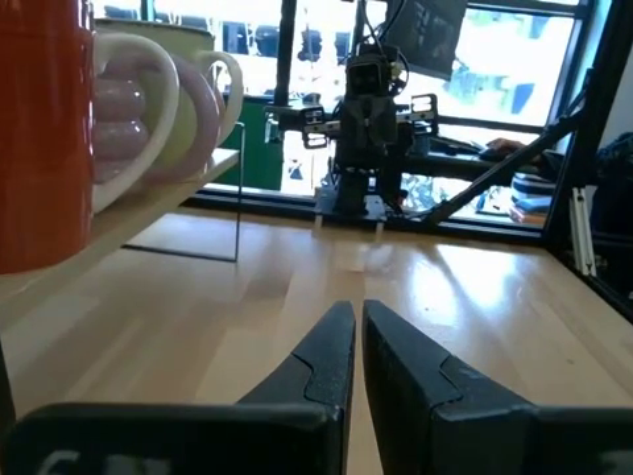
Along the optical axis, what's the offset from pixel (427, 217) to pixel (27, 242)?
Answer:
-58.4 centimetres.
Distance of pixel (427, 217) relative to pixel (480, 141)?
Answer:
71.2 centimetres.
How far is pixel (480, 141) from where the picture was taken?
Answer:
134.9 centimetres.
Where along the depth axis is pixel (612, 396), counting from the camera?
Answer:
38.9 centimetres.
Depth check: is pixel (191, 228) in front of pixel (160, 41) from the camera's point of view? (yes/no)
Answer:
No.
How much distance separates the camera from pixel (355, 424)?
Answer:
32.9 centimetres.
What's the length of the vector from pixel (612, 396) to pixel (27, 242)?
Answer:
47.2 centimetres.
